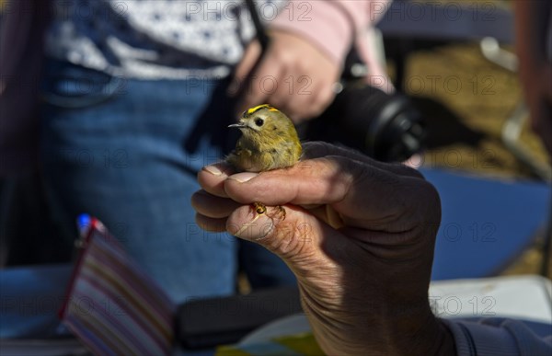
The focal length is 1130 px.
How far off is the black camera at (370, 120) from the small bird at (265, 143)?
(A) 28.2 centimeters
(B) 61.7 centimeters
A

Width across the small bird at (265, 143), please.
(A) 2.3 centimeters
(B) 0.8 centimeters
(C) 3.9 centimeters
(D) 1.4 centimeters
C

